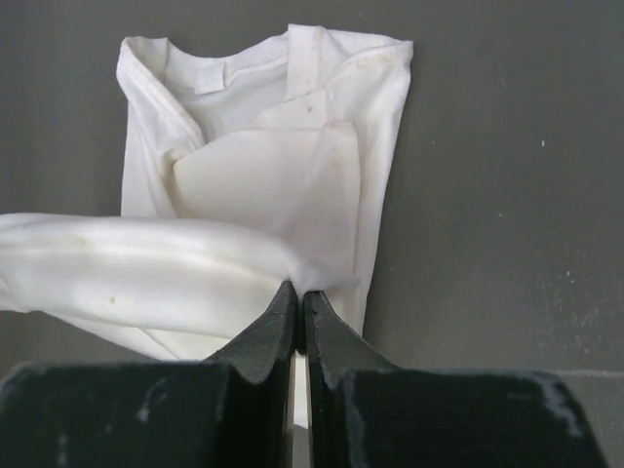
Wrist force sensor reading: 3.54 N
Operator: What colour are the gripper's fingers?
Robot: Black
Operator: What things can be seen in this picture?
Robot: A white garment, a gripper, a dark surface
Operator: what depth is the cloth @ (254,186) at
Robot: I'd estimate 11.9 inches.
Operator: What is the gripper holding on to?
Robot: Part of the fabric
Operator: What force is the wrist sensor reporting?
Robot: The wrist sensor is reporting a force of 3.54 N.
